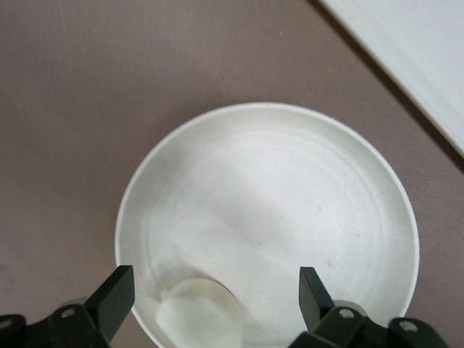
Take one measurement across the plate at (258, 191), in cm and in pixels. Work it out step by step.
Real span: about 19.9 cm
Edge pixels: (116, 226), (415, 224)
Apparent span = sqrt((415 - 116)^2 + (226 - 224)^2) = 299 px
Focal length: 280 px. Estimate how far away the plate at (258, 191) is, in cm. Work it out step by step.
Distance from the camera = focal length * real span / apparent span = 280 * 19.9 / 299 = 18.6 cm
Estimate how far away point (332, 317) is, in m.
0.103
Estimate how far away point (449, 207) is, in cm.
19.2
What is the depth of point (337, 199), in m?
0.196
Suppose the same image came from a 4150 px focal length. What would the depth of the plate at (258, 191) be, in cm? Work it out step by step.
Distance from the camera = focal length * real span / apparent span = 4150 * 19.9 / 299 = 276.2 cm
